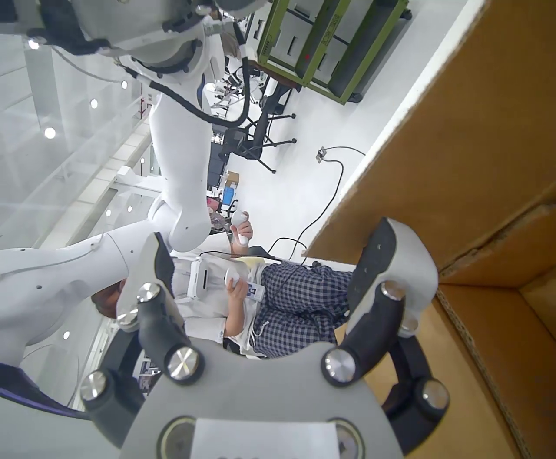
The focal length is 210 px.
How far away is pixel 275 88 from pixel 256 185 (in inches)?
53.03

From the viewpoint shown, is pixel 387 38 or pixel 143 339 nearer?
pixel 143 339

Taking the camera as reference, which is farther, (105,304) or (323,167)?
(323,167)

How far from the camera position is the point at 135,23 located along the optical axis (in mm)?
108

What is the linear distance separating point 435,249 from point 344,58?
5.398 feet

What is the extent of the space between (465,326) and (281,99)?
307.0 centimetres

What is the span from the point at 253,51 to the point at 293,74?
357 mm

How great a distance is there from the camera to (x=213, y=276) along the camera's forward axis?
2.849 ft

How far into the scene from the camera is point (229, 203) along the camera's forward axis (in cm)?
429.4

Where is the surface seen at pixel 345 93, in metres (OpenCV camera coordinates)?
(0.483, -0.816, 1.318)

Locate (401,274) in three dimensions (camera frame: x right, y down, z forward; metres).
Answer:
(0.048, 0.021, 0.075)

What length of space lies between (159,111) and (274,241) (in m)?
2.071

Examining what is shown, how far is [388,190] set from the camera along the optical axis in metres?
0.096

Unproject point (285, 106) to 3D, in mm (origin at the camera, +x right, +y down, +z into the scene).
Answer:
(178, -1482, 2711)

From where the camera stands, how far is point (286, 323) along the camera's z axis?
0.776 meters

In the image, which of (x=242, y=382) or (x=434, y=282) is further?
(x=434, y=282)

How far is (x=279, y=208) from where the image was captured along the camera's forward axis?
2.351 metres

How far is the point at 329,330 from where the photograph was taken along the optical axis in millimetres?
671

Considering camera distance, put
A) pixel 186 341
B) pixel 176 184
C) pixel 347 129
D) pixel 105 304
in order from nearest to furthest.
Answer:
1. pixel 186 341
2. pixel 176 184
3. pixel 105 304
4. pixel 347 129

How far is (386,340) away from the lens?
62 mm

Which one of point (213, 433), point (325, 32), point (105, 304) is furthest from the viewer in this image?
point (325, 32)

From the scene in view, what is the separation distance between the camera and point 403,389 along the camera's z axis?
0.066 m

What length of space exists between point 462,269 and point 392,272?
0.115 metres
